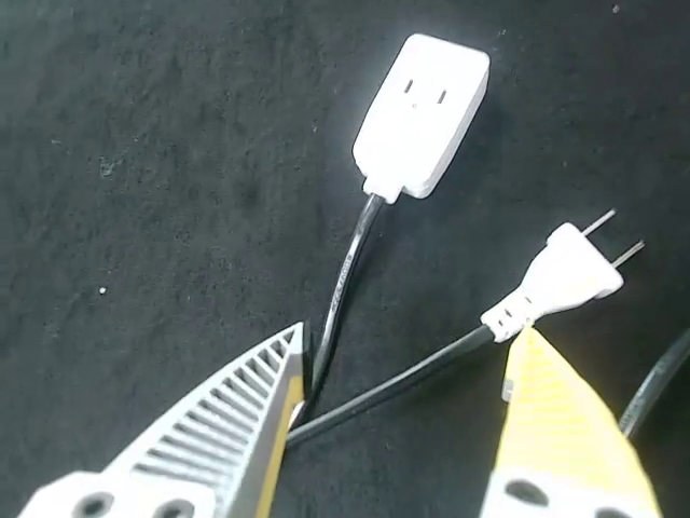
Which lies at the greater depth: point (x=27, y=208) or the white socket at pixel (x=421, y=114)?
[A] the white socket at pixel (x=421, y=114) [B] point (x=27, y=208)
[B]
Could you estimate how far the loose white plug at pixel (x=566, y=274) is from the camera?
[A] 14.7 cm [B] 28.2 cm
[A]
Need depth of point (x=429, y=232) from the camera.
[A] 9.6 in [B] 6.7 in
[B]
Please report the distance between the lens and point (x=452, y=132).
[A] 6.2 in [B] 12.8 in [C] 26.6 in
[A]
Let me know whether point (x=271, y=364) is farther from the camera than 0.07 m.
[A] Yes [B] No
[A]
